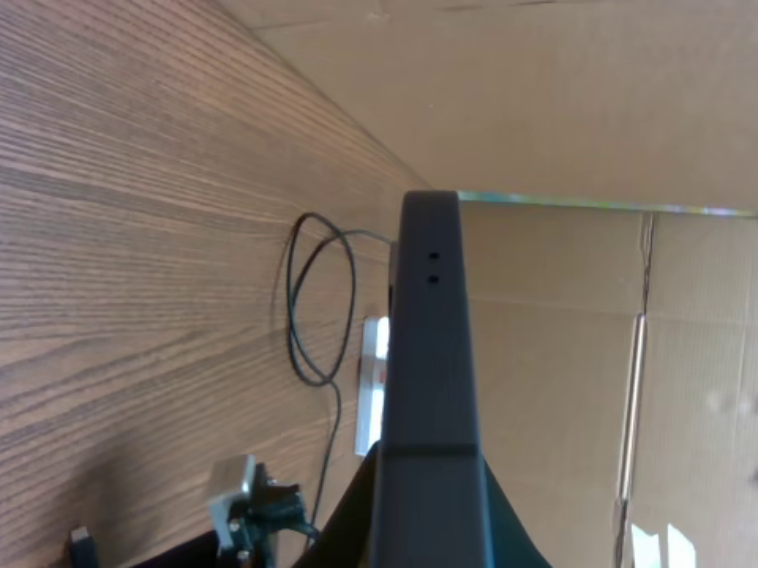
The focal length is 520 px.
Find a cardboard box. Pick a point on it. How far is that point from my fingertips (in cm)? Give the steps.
Where the fingertips would meet: at (429, 466), depth ≈ 9.5 cm
Cardboard box: at (630, 442), depth ≈ 106.2 cm
Ahead = object depth - fingertip depth = 106.2 - 9.5 = 96.7 cm
Right of the fingertips ≈ 40.9 cm
Down from the fingertips ≈ 29.4 cm
Straight-line distance = √(ahead² + right² + down²) = √(96.7² + 40.9² + 29.4²) = 109.0 cm
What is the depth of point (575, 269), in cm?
110.2
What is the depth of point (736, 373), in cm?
102.0
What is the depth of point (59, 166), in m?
0.286
